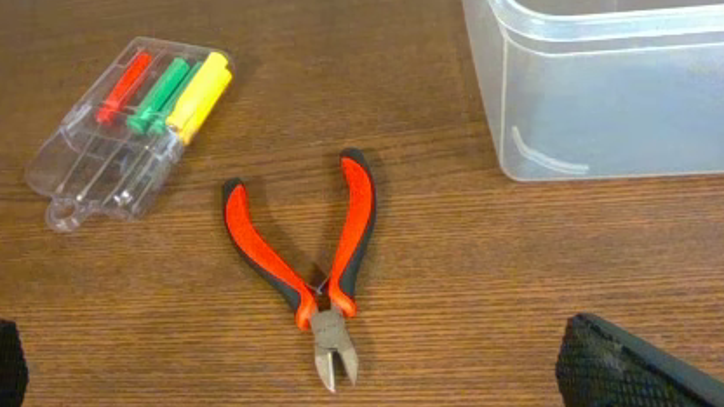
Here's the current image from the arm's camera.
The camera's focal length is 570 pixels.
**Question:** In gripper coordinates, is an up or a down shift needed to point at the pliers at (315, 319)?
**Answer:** down

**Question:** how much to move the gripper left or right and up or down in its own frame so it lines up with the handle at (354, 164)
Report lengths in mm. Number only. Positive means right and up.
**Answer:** [+28, -50]

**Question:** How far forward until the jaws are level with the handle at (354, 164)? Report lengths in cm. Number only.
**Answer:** 16.2

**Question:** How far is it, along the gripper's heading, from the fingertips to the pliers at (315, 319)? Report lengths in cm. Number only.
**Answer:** 9.8

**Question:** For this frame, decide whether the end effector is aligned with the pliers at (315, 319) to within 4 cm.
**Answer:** No

